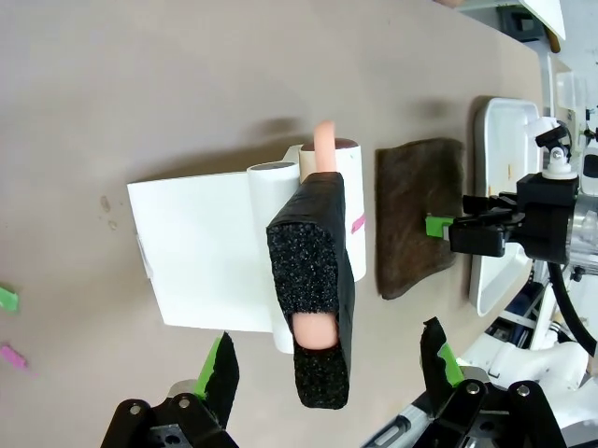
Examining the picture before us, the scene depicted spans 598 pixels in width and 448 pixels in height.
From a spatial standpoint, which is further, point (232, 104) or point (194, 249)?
point (232, 104)

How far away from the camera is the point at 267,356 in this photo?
0.291m

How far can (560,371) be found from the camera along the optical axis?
1.918 ft

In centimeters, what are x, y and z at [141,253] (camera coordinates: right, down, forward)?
(-10.4, 1.6, 20.8)

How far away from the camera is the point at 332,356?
0.114 m

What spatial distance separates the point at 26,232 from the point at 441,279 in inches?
18.44

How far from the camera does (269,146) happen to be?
0.815 ft

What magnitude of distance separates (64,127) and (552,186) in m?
0.394

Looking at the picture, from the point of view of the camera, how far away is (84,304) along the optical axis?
0.190 meters

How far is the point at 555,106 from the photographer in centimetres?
123.0

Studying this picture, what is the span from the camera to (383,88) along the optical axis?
0.305 meters

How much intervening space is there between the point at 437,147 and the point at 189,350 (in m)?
0.329

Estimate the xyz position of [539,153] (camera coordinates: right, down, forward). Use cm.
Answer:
(51.0, -16.0, 57.9)

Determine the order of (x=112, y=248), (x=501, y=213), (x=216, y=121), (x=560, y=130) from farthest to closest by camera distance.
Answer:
(x=501, y=213), (x=560, y=130), (x=216, y=121), (x=112, y=248)

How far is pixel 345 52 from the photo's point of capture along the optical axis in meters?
0.269

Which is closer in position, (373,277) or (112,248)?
(112,248)

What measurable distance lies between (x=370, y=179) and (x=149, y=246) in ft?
0.686

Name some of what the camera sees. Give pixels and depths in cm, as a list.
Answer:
- roller handle [313, 271]: 10.4 cm
